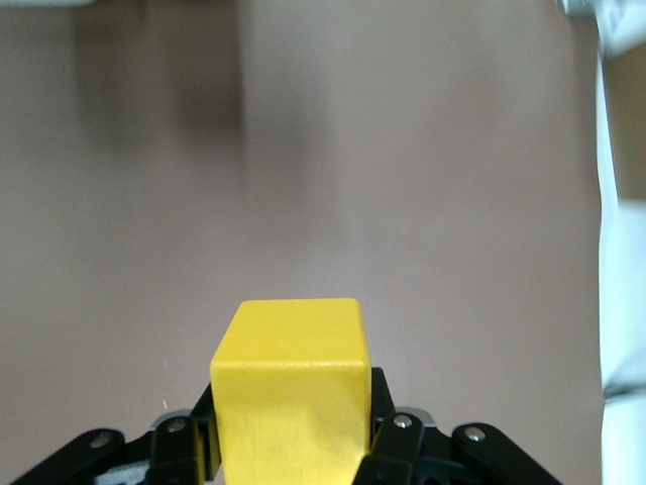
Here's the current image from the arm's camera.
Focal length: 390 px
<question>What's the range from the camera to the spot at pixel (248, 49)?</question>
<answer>Around 0.394 metres.</answer>
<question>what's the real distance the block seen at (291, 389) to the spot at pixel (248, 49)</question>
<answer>My estimate is 0.374 metres.</answer>
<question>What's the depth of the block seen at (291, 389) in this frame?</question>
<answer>About 0.116 metres from the camera.</answer>
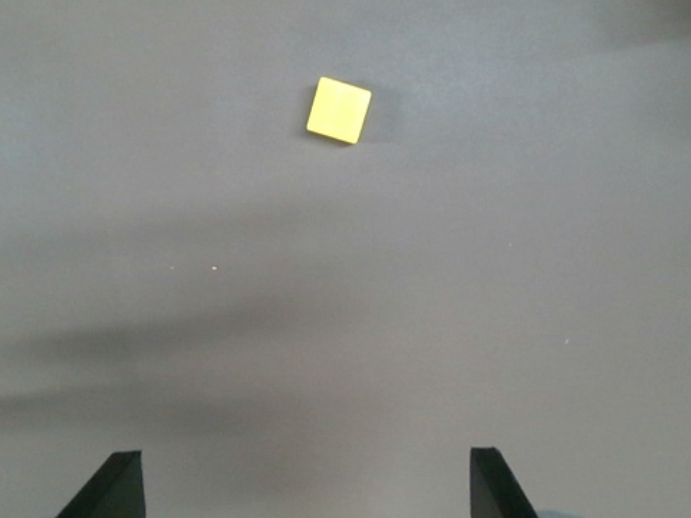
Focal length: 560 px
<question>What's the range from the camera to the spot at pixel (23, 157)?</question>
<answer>Around 0.566 metres.</answer>
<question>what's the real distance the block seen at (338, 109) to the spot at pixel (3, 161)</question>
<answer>My estimate is 0.352 metres.</answer>
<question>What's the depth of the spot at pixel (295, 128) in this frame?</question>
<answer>About 0.561 metres from the camera.</answer>
